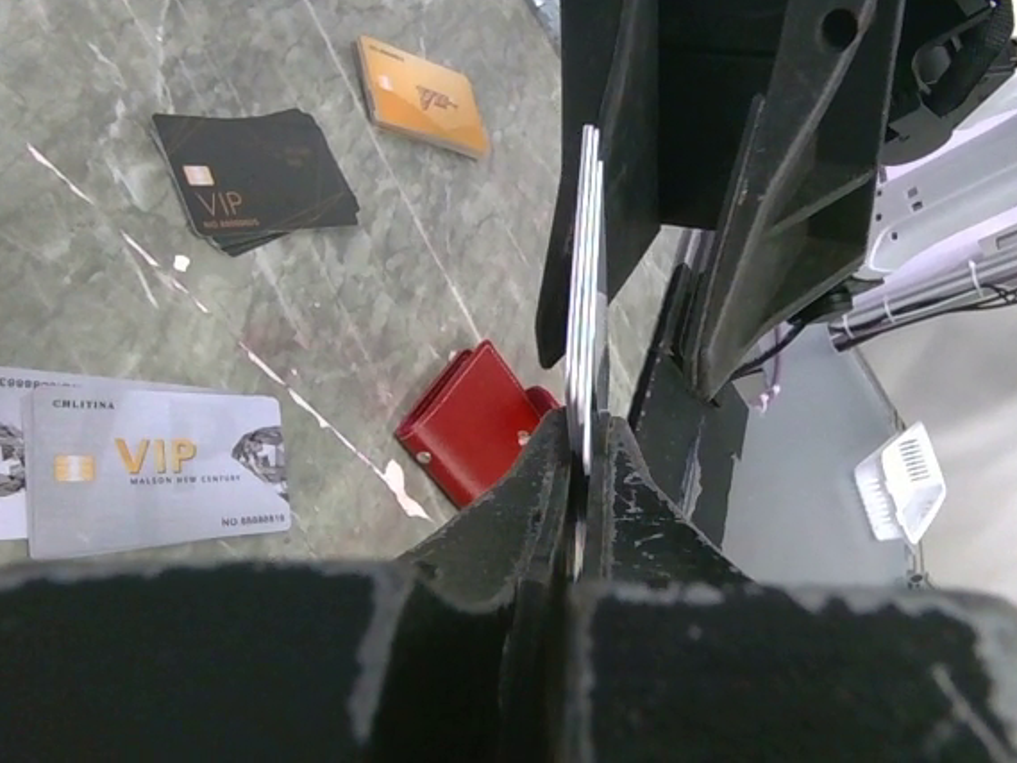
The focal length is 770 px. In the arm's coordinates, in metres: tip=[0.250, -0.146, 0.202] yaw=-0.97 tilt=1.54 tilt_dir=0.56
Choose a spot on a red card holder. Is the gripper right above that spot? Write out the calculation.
Red card holder: at (465, 431)
Spot straight below the gripper: (139, 609)
Error right in the image: about 0.113 m
Error up in the image: about 0.113 m
Image right, in the arm's axes = (cos(yaw), sin(yaw)) = (cos(-0.97), sin(-0.97)) = (0.565, -0.825)
Image up, in the arm's axes = (-sin(yaw), cos(yaw)) = (0.825, 0.565)
Move = error right * image right + error up * image up = 0.113 * (0.565, -0.825) + 0.113 * (0.825, 0.565) = (0.157, -0.029) m
Goal = tip + move = (0.250, -0.146) + (0.157, -0.029) = (0.407, -0.175) m
Length of the move = sqrt(0.157^2 + (-0.029)^2) = 0.160 m
Lined up (within 0.02 m)? 0.160 >= 0.02, so no
